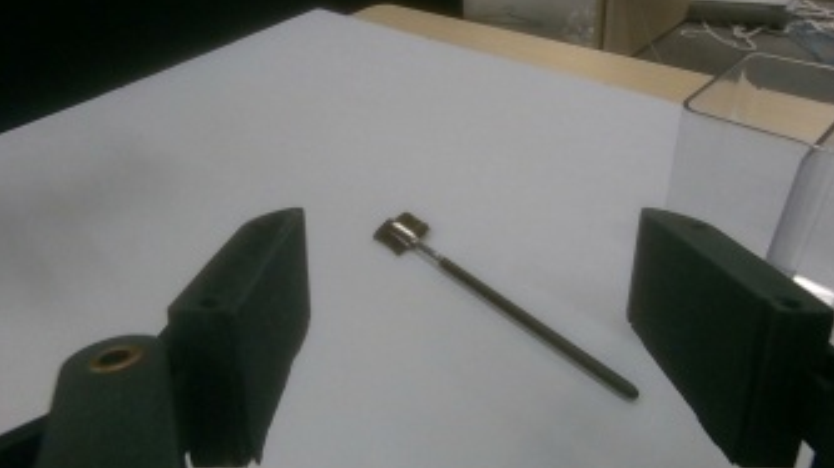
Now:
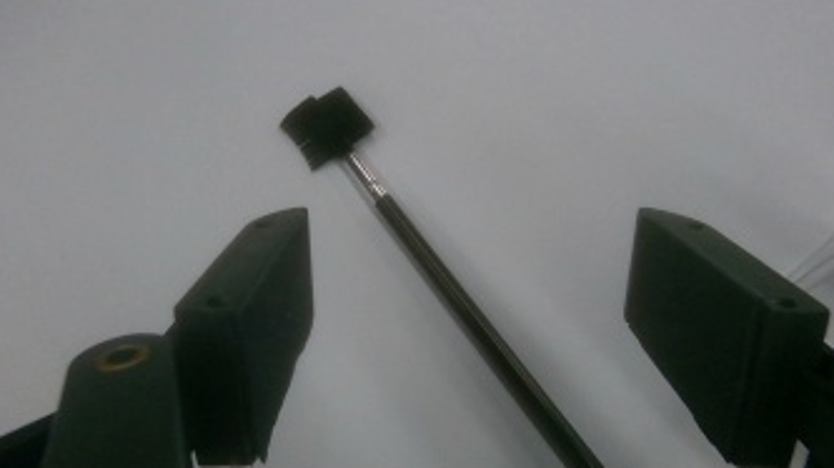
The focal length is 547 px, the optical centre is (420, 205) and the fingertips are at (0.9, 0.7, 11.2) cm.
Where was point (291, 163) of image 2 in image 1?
[383, 256]
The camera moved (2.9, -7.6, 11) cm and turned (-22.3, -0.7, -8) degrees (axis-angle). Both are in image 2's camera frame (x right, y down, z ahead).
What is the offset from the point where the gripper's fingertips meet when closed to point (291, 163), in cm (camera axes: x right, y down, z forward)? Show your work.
Match in image 1: (383, 256)
Lens distortion: small
Without the rotation = (383, 256) rotated by (22.3, 0.7, 8) degrees = (397, 33)
Parallax in y = 33 - 163 = -130 px
Pixels from centre = 33 - 205 = -172 px
Depth = (focal length × move down - pixels from centre × move ahead) / parallax = (547 × (-7.6) - (-172) × 11) / (-130) = (-4157.2 - (-1892)) / (-130) = -2265.2 / (-130) = 17.4 cm
Right of the camera = (x - centre x) × depth / focal length = (291 - 420) × 17.4 / 547 = -4.1 cm
Down from the camera = (y - centre y) × depth / focal length = (163 - 205) × 17.4 / 547 = -1.3 cm
From the fingertips = (right, down, depth) - fingertips = (-4.1, -1.3, 17.4) - (0.9, 0.7, 11.2) = (-5.0, -2.0, 6.2) cm
Is that point where the fingertips would close? no
